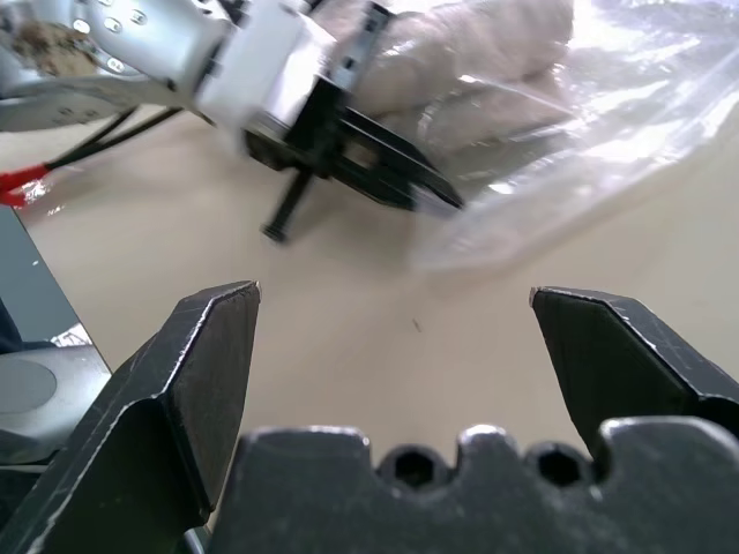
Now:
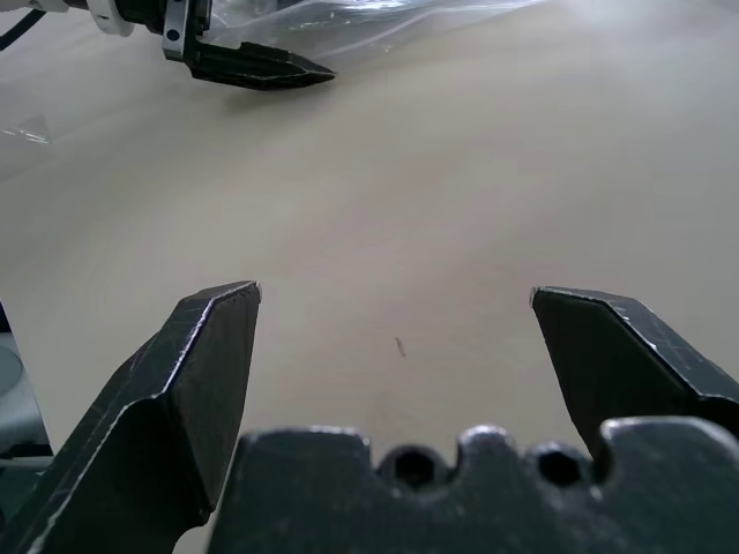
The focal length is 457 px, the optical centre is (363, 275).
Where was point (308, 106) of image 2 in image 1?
hidden
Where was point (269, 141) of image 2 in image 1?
hidden
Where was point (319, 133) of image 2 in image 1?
hidden
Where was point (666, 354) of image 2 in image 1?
on the gripper
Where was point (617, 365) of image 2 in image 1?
on the gripper
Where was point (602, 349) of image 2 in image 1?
on the gripper
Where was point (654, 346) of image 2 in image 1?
on the gripper
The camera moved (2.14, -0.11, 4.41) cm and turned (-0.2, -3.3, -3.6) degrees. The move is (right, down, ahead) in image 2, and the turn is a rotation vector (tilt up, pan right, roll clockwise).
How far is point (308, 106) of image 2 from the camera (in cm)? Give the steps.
In image 1: hidden, so can't triangulate
Depth by eye: about 25.4 cm
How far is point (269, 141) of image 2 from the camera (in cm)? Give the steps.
In image 1: hidden, so can't triangulate
Depth by eye: about 24.1 cm
